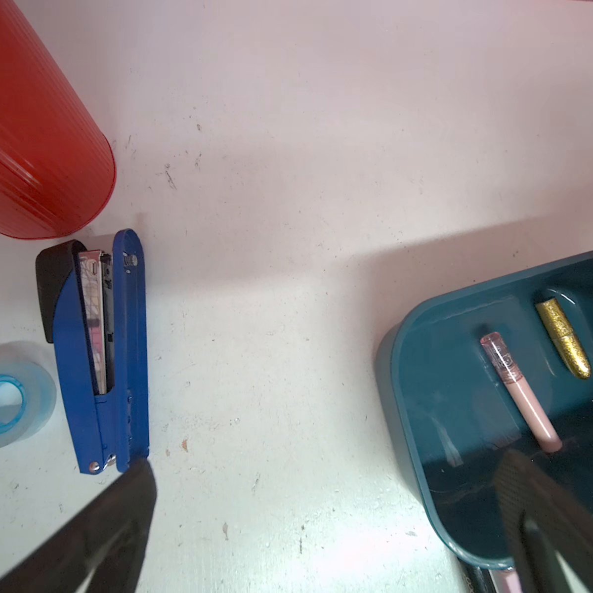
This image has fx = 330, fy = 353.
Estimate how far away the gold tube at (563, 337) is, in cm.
28.5
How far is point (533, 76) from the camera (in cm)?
38.0
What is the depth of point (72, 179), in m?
0.219
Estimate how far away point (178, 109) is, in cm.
29.0
